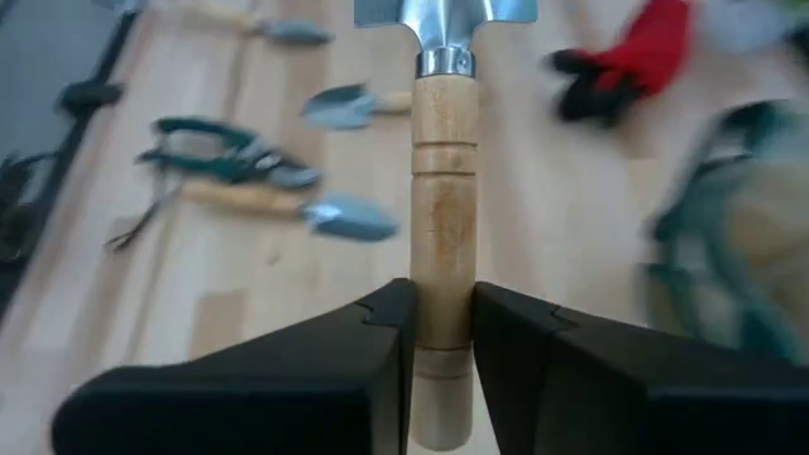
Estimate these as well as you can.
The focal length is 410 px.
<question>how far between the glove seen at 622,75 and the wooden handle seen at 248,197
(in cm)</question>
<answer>33.4 cm</answer>
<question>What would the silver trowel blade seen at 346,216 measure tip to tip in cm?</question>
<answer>8.1 cm</answer>
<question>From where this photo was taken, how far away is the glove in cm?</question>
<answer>35.3 cm</answer>
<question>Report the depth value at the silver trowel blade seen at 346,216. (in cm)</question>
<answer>33.9 cm</answer>
